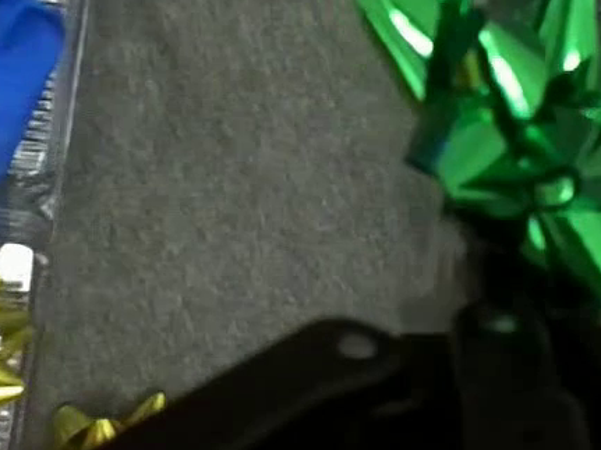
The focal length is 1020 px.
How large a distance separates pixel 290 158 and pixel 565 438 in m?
0.247

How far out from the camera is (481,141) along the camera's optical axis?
138mm

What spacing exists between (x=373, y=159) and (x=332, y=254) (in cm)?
3.6

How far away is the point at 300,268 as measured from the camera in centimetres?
35.2

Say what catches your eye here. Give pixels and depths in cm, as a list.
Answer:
- spiky green foil ribbon bow (554, 166): 13.6 cm

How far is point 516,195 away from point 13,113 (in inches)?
7.75

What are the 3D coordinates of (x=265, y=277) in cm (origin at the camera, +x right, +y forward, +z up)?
(-1.2, 35.0, -1.8)

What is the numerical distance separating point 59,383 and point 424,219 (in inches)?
5.30

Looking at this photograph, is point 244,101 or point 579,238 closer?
point 579,238

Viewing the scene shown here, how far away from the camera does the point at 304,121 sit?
0.337 meters

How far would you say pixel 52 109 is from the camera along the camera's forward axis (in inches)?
12.24

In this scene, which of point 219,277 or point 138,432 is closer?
point 138,432

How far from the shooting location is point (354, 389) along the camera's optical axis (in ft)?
0.372

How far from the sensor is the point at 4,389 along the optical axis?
0.865 ft

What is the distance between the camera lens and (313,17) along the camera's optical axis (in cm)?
32.8

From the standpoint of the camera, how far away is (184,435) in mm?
105

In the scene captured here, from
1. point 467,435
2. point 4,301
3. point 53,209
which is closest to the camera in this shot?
point 467,435

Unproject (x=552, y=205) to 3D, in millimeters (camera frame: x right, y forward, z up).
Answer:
(34, 136, 3)
